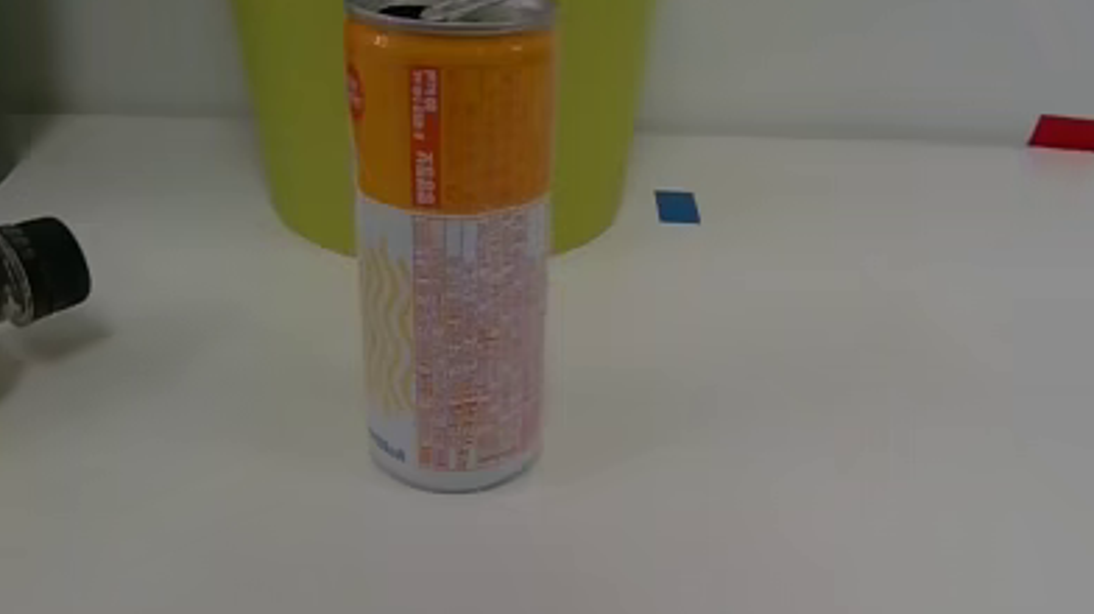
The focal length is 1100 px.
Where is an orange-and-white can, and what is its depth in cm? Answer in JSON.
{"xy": [450, 107], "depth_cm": 25.3}
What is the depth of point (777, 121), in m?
0.60
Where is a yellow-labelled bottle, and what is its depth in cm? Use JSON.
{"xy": [18, 274], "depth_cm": 33.5}
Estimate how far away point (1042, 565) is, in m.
0.31
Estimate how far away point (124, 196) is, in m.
0.48
